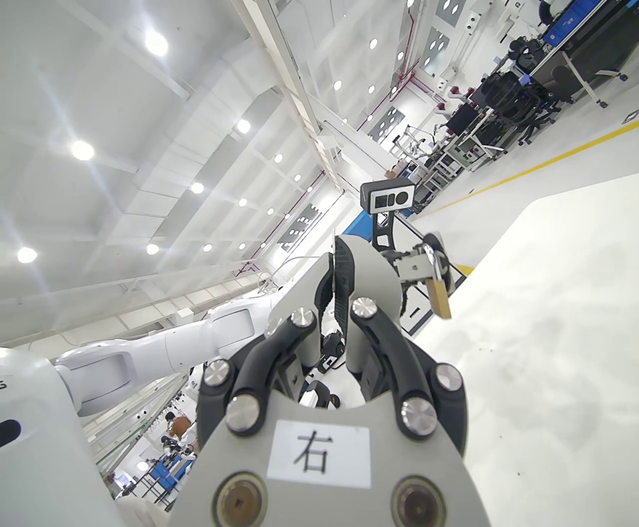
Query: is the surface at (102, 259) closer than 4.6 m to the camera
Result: yep
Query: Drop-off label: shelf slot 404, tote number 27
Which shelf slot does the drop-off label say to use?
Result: The label says to use shelf slot 404.
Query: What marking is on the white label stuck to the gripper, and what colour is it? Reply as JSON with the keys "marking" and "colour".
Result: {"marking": "右", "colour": "black"}
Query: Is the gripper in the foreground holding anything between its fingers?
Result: Nothing that can be seen.
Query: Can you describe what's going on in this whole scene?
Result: A grey robot gripper with black linkages fills the foreground, with a white robot arm to its left and a white surface to its right. Behind them is a large, bright indoor space with many ceiling lights, desks, office chairs and equipment. The view is tilted, so the room appears to slant.
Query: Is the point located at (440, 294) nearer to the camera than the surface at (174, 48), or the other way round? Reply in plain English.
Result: Between the surface at (174, 48) and the point located at (440, 294), the one that comes first in depth is the point located at (440, 294).
